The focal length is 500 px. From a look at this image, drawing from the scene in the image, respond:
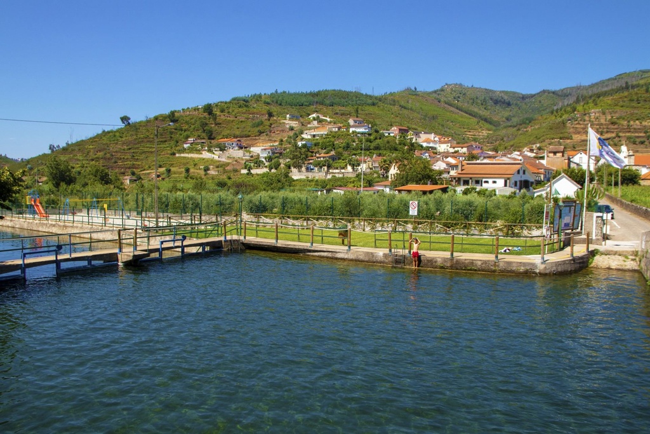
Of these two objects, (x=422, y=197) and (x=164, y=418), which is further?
(x=422, y=197)

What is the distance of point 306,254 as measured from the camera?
30672 millimetres

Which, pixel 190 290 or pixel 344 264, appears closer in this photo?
pixel 190 290

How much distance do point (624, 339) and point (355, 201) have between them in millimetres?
30055

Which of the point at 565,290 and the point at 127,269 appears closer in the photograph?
the point at 565,290

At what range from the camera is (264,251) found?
32938 mm

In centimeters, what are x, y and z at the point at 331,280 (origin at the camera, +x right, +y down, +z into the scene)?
(29, 303, 2361)

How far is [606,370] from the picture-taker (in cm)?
1307

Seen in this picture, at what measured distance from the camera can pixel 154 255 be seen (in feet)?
103

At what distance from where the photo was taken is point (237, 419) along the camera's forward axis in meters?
10.3

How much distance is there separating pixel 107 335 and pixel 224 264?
1323 cm

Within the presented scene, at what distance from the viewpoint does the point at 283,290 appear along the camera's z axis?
850 inches

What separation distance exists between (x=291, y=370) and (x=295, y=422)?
2546 mm

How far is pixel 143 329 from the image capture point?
1595cm

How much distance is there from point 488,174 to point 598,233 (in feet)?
137

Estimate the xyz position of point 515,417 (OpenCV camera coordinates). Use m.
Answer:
(4.03, 4.26, 10.51)

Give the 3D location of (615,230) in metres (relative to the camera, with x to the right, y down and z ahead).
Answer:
(19.84, 0.95, 33.84)

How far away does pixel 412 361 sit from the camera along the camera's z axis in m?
13.4

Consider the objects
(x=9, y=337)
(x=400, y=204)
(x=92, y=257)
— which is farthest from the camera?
(x=400, y=204)

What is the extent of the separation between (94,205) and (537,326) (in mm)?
55431

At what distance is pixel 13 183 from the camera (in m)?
23.4

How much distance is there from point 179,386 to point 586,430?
894cm

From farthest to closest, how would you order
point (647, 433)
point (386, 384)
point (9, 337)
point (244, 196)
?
1. point (244, 196)
2. point (9, 337)
3. point (386, 384)
4. point (647, 433)
